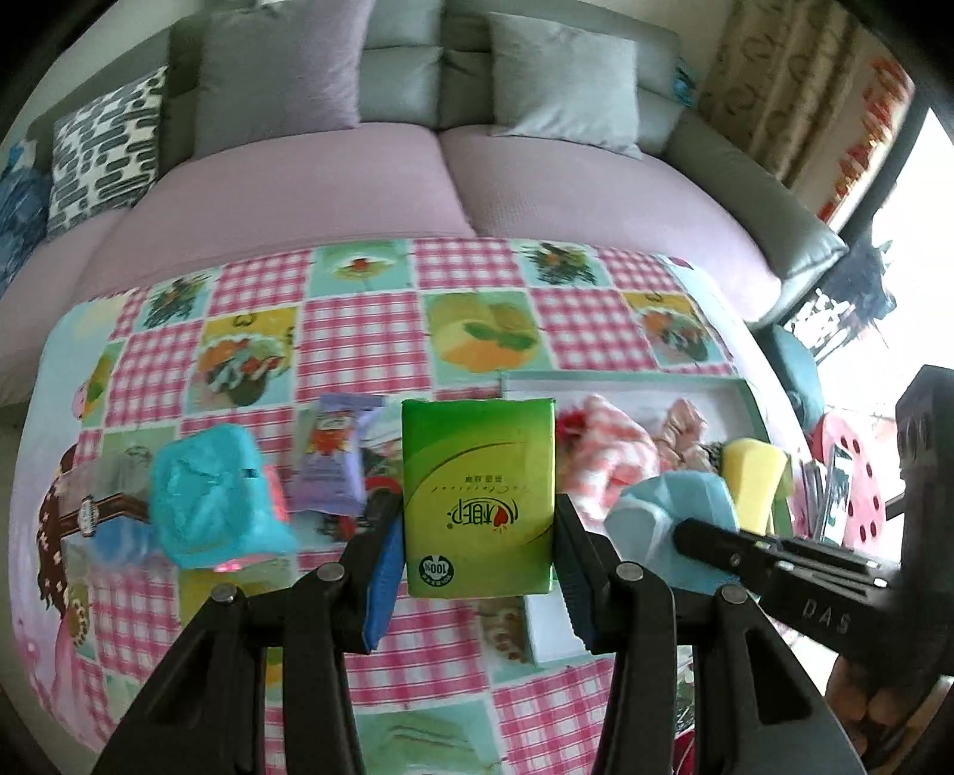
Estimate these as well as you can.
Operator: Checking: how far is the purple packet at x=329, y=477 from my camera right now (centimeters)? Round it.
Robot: About 24 cm
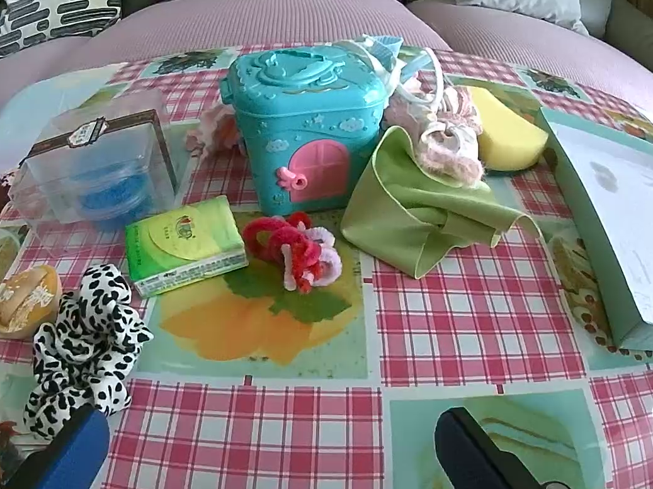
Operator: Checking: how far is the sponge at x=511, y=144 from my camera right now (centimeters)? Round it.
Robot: About 23 cm
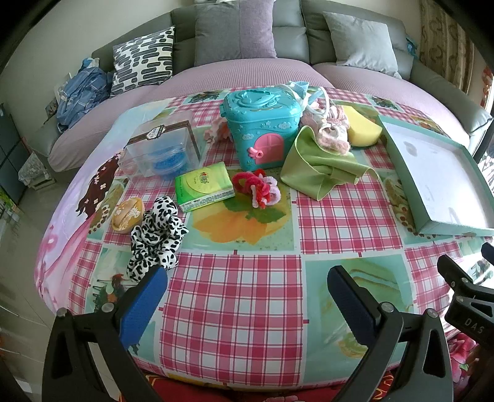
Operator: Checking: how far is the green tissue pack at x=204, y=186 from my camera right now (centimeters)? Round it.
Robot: About 20 cm
